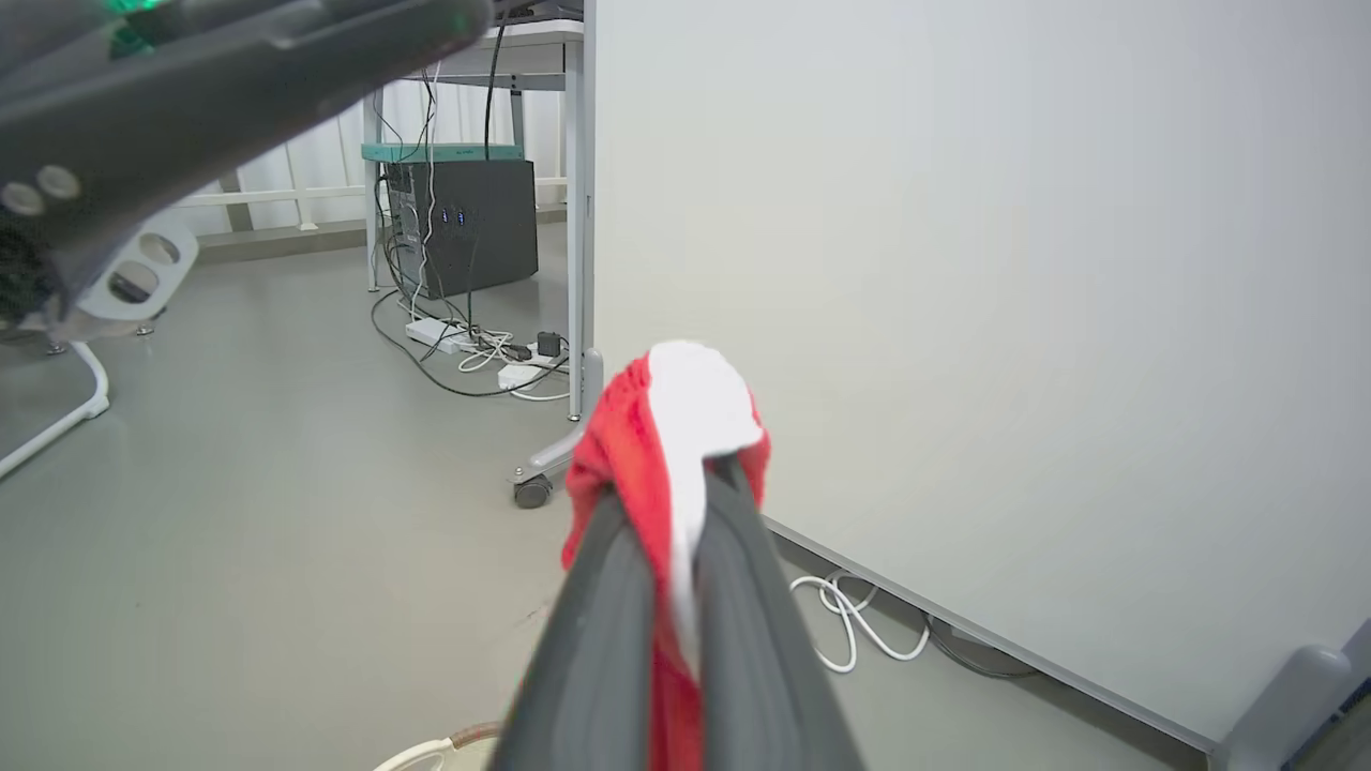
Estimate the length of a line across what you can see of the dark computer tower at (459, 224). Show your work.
Real size: about 57.0 cm
Endpoints: (392, 232), (535, 217)
Apparent size = sqrt((535 - 392)^2 + (232 - 217)^2) = 144 px
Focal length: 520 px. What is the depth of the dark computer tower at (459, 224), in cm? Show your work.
Distance from the camera = focal length * real size / apparent size = 520 * 57.0 / 144 = 205.8 cm
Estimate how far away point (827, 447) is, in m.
0.714
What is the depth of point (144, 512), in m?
0.833
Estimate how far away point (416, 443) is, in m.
1.070
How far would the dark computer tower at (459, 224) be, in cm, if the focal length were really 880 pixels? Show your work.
Distance from the camera = focal length * real size / apparent size = 880 * 57.0 / 144 = 348.3 cm
